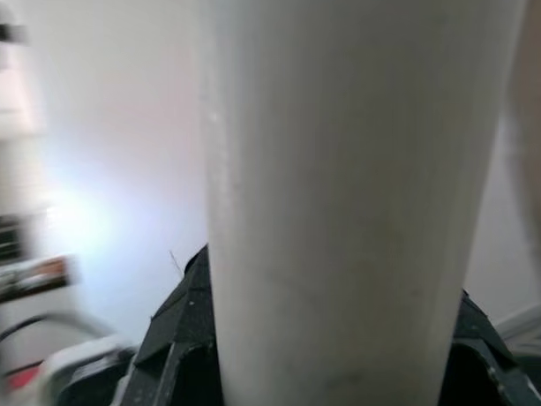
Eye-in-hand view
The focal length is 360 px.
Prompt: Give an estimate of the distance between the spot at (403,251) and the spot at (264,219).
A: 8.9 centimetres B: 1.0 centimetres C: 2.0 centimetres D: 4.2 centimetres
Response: C

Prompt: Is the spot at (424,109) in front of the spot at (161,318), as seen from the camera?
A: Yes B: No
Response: A

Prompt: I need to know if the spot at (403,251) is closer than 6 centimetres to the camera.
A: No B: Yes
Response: B

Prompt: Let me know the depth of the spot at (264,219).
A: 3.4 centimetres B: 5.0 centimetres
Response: B

